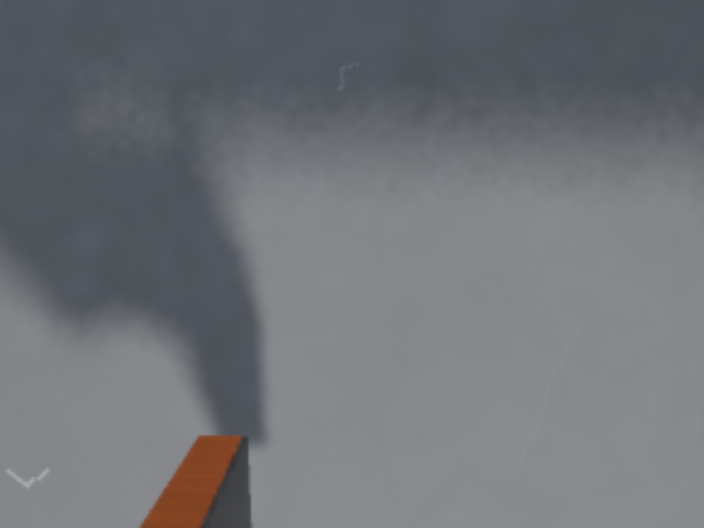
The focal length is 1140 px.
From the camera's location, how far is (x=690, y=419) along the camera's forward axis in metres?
0.189

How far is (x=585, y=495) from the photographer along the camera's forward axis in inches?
7.69

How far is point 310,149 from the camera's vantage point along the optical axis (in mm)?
181

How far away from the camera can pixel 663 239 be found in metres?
0.179

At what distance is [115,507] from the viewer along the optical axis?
205 millimetres

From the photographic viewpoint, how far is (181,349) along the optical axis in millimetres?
194

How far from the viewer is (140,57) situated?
179mm

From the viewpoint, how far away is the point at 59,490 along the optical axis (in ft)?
0.674
